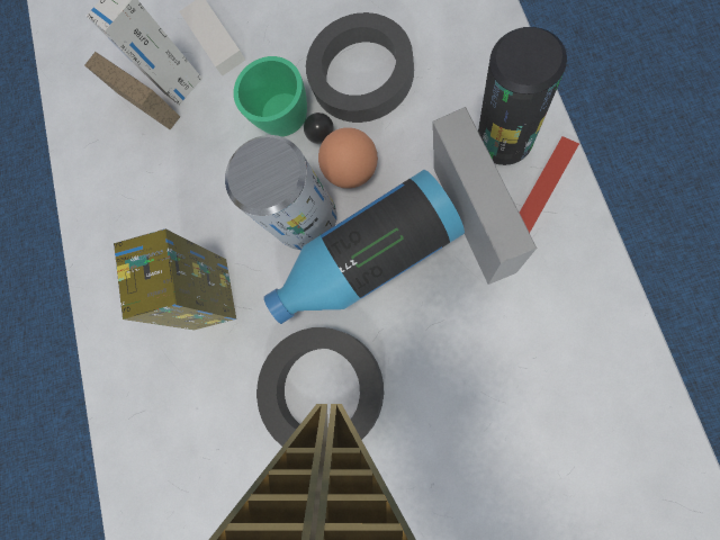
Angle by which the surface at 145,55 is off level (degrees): 90
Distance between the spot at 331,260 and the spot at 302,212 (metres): 0.047
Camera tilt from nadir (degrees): 14
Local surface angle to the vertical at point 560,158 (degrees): 90
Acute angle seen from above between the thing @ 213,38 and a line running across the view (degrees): 57
